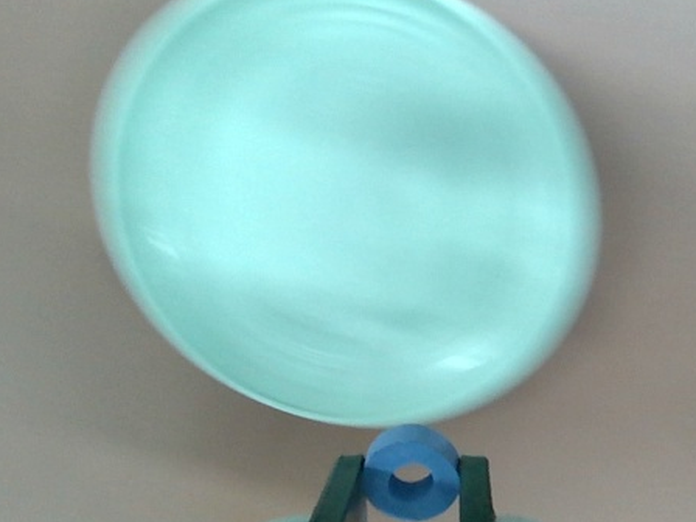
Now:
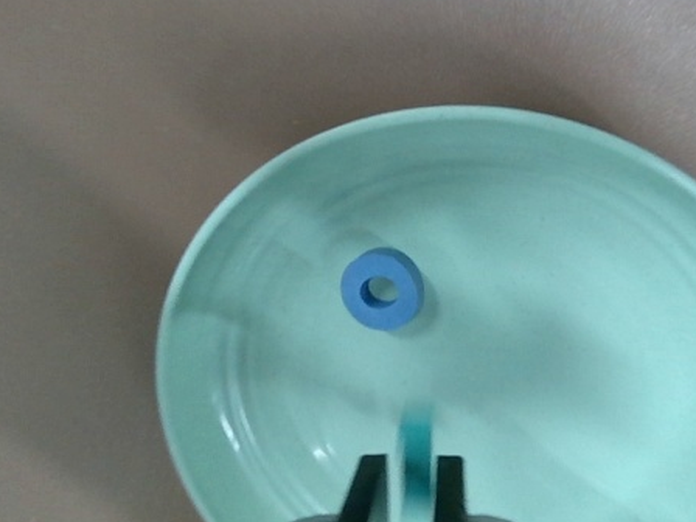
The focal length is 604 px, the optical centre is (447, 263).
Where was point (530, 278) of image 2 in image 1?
[332, 96]
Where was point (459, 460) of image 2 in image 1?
on the gripper
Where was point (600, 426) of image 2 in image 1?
[432, 187]
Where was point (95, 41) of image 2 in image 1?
out of view
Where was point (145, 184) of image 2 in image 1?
[62, 142]
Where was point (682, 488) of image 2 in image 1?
[507, 209]
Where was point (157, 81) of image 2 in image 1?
[38, 63]
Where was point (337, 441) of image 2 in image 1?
[267, 278]
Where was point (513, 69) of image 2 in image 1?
out of view
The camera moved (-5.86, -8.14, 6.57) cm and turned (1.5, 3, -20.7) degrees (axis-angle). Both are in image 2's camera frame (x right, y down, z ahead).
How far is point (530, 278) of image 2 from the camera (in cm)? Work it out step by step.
Same point in image 1: (332, 96)
Lens distortion: small
Without the rotation = (332, 96) rotated by (-1.5, -3, 20.7) degrees = (365, 76)
Parallax in y = 76 - 278 = -202 px
Pixels from centre = 76 - 263 = -187 px
Depth = (focal length * move down - pixels from centre * move ahead) / parallax = (604 * (-8.14) - (-187) * 6.57) / (-202) = (-4916.56 - (-1228.59)) / (-202) = -3687.97 / (-202) = 18.3 cm
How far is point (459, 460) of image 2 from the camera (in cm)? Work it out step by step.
Same point in image 1: it moves with the camera, so can't triangulate
Depth by eye ≈ 15.4 cm
